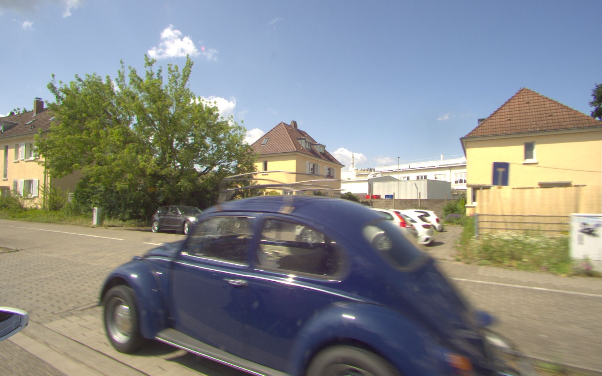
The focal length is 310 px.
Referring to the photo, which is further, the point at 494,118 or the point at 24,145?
the point at 24,145

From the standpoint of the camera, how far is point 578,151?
19.9 meters

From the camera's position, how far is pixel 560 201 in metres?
8.76

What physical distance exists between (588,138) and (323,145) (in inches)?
938

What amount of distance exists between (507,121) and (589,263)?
20.4 metres

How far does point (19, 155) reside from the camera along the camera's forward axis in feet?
84.9

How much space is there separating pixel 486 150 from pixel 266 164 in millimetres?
23008

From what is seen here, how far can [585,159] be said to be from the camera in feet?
64.7

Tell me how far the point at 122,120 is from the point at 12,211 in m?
10.3

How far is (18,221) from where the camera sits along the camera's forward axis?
17.3 metres

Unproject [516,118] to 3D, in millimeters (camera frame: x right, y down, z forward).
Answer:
(15646, -5271, 22396)

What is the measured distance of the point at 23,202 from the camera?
22657mm

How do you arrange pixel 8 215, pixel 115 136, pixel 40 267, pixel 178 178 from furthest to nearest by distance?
pixel 8 215 → pixel 178 178 → pixel 115 136 → pixel 40 267

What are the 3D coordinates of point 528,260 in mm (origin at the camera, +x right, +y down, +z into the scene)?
(4960, 1398, 6721)

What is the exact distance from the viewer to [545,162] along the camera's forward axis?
20.7m

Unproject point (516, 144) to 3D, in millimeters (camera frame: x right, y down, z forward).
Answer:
(15054, -3309, 21579)

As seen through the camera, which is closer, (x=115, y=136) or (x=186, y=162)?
(x=115, y=136)

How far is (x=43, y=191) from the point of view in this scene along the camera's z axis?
23.8 metres

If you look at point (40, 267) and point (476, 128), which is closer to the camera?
point (40, 267)

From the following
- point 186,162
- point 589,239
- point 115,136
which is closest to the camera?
point 589,239

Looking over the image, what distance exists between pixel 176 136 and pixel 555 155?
81.3 feet

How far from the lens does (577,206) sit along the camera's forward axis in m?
8.57

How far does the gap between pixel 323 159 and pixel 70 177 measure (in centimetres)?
2335
